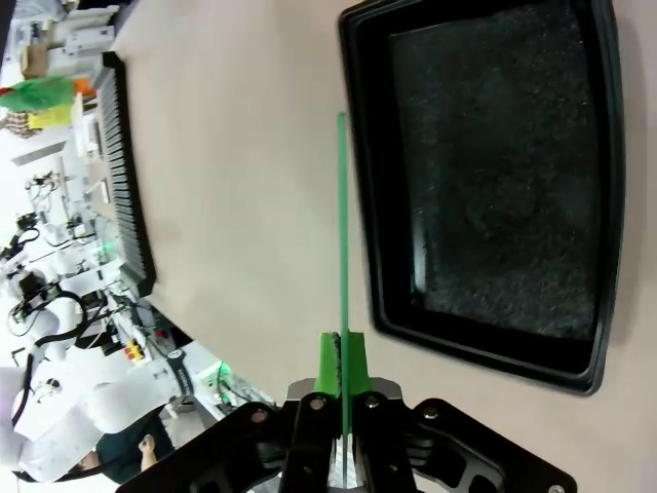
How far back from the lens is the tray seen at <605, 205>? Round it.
12 cm.
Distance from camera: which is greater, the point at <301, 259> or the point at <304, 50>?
The point at <301, 259>.
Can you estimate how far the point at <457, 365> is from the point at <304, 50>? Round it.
24 cm.
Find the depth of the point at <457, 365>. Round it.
22 cm.
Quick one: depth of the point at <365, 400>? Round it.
10 cm.
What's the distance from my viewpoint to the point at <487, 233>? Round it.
17 cm.
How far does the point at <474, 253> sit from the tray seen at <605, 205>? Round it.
7 cm.
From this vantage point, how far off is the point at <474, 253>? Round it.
18 cm.
